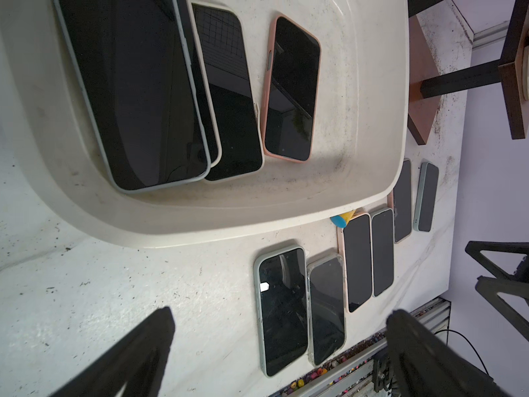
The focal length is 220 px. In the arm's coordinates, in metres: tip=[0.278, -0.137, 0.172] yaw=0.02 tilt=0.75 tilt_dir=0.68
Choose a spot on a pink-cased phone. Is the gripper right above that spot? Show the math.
Pink-cased phone: pixel (273, 25)
Spot straight below the gripper: (189, 244)
Offset right in the picture ≈ 0.092 m
Offset up in the picture ≈ 0.226 m
Picture right, in the arm's axes = (cos(yaw), sin(yaw)) = (cos(0.02), sin(0.02)) = (1.000, 0.020)
Picture up, in the arm's axes = (-sin(yaw), cos(yaw)) = (-0.020, 1.000)
Move = offset right · picture right + offset up · picture up = 0.092 · (1.000, 0.020) + 0.226 · (-0.020, 1.000) = (0.087, 0.228) m
New position = tip + move = (0.278, -0.137) + (0.087, 0.228) = (0.365, 0.091) m
Distance to move = √(0.087² + 0.228²) = 0.244 m
Lined up (within 0.02 m)? 0.244 ≥ 0.02, so no
